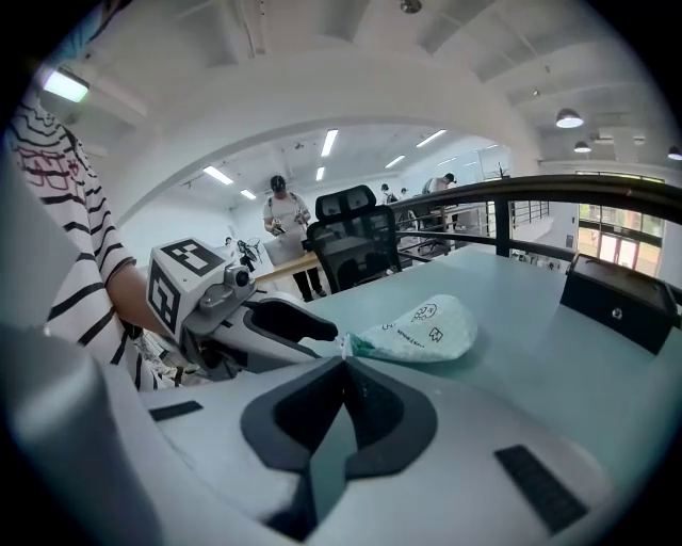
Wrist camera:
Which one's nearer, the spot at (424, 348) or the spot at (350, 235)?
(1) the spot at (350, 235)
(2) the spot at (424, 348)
2
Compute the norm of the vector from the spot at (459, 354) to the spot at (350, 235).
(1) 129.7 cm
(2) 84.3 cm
2
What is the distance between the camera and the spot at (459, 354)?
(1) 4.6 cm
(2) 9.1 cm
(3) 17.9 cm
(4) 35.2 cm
3
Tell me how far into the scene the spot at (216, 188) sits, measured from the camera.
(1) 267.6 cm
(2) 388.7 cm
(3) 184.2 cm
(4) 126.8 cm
2
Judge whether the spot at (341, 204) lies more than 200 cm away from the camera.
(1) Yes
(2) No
2
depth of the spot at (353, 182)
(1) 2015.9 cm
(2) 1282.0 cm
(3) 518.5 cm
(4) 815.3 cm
3
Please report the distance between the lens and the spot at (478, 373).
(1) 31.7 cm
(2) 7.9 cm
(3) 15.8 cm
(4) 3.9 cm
3
